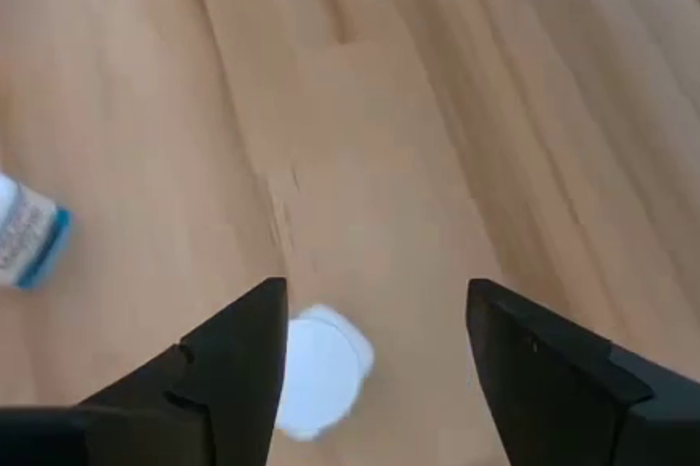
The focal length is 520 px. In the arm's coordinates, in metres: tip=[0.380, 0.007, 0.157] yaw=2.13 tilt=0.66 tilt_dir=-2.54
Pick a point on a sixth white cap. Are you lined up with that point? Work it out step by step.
Sixth white cap: at (314, 373)
Where the gripper would land if lowered straight down: (363, 337)
Error right in the image ≈ -0.019 m
Error up in the image ≈ -0.017 m
Image right, in the arm's axes = (cos(yaw), sin(yaw)) = (cos(2.13), sin(2.13)) = (-0.531, 0.848)
Image up, in the arm's axes = (-sin(yaw), cos(yaw)) = (-0.848, -0.531)
Move = error right × image right + error up × image up = -0.019 × (-0.531, 0.848) + (-0.017) × (-0.848, -0.531) = (0.025, -0.007) m
New position = tip + move = (0.380, 0.007) + (0.025, -0.007) = (0.405, 0.000) m
Length of the move = √(0.025² + (-0.007)²) = 0.026 m
Lined up (within 0.02 m)? 0.026 ≥ 0.02, so no
